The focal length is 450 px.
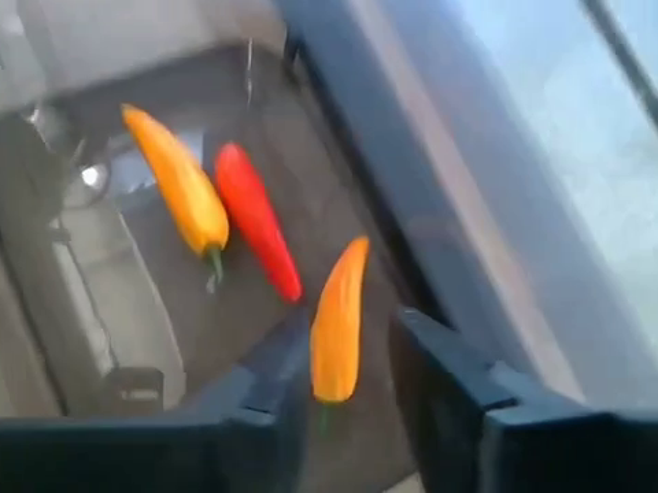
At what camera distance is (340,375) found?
0.14 metres

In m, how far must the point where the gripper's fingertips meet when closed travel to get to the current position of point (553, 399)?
0.05

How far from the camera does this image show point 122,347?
0.473 feet

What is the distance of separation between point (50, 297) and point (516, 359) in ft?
0.50

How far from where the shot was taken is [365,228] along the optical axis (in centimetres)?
16.8

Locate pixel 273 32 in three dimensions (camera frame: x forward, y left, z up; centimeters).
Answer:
(18.2, 2.3, 8.8)

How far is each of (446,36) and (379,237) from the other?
102mm

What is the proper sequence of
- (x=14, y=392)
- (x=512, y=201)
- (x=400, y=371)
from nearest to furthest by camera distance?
(x=400, y=371) → (x=14, y=392) → (x=512, y=201)

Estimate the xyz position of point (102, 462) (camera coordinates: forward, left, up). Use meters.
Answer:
(0.034, 0.018, -0.017)

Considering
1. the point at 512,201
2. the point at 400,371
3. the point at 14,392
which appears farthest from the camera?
the point at 512,201

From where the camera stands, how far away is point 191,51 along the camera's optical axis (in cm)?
17.1

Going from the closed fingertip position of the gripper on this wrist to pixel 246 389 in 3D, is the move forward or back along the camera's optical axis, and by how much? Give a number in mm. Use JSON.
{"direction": "back", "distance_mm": 45}

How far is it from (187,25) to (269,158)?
0.214 ft

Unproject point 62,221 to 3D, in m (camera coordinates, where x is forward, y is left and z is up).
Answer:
(0.150, 0.091, 0.009)

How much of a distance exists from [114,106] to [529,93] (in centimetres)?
17.4

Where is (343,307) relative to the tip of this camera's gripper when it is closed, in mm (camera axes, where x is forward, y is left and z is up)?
(37, 3, 0)

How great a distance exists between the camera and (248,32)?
0.588ft

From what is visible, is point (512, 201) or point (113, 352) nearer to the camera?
point (113, 352)

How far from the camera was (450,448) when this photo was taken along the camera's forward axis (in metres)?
0.07

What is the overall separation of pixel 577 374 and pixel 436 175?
9.6 centimetres

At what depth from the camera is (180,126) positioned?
16.3 centimetres

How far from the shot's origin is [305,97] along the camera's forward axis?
0.574 ft

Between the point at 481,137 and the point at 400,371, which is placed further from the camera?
the point at 481,137

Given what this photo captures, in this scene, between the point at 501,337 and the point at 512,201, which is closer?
the point at 501,337

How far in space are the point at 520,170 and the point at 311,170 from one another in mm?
90

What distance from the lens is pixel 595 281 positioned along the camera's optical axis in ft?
0.61

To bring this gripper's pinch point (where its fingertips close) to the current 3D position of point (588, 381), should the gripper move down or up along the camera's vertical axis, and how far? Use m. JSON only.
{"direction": "down", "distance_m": 0.033}
